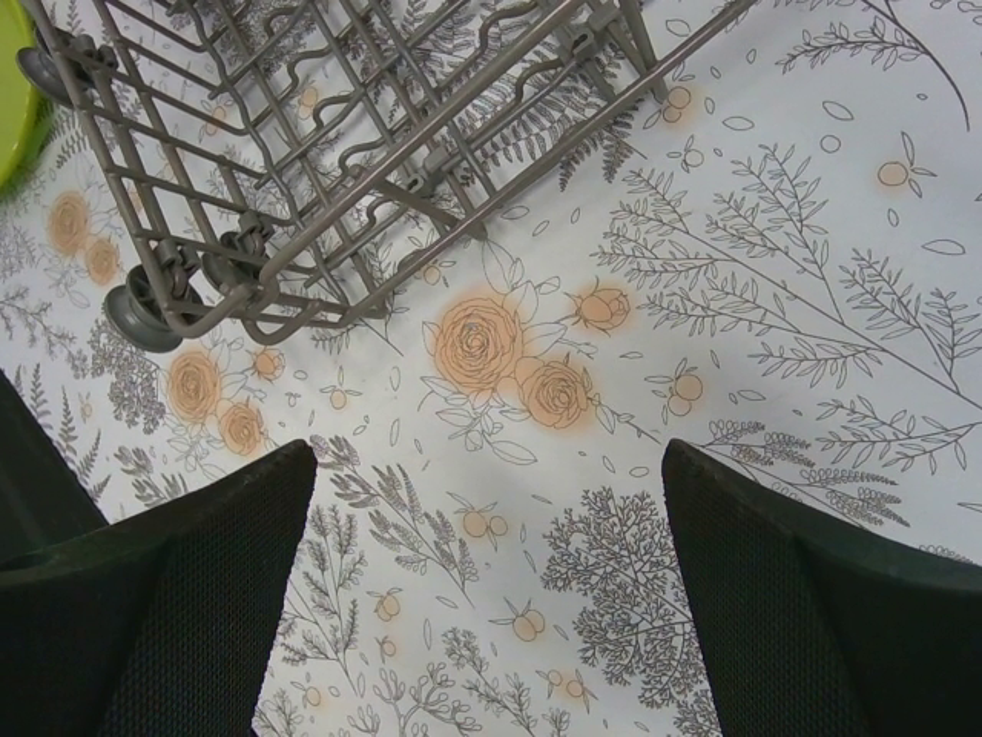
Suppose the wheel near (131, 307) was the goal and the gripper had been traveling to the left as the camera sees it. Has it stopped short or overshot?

stopped short

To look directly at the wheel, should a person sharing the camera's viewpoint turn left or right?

left

